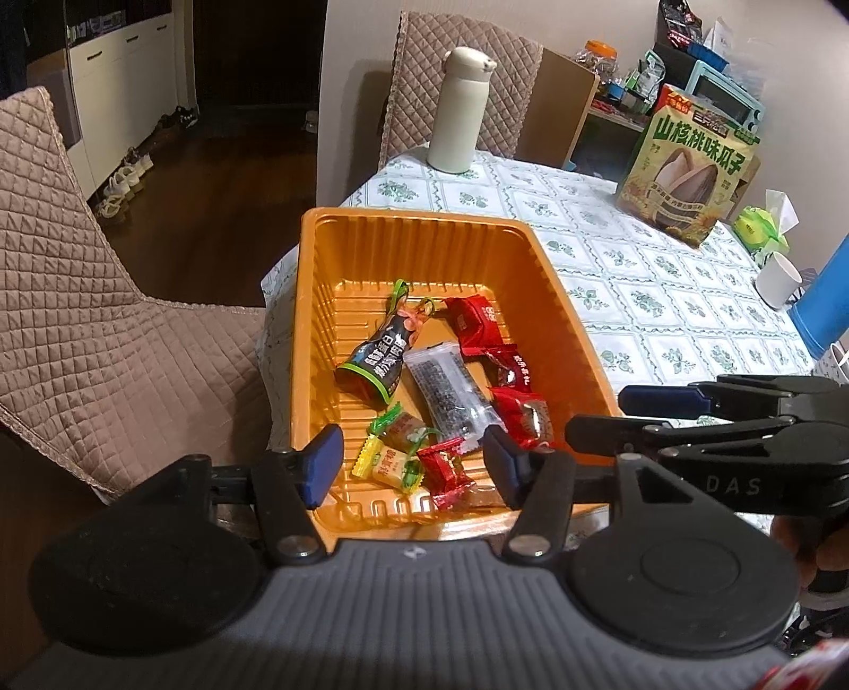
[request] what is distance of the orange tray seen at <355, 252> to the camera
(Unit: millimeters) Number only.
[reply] 347
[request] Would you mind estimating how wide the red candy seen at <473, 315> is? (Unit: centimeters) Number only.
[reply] 3.7
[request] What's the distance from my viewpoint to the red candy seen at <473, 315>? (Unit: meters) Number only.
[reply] 0.330
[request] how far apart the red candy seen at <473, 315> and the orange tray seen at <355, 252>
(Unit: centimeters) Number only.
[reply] 11.8
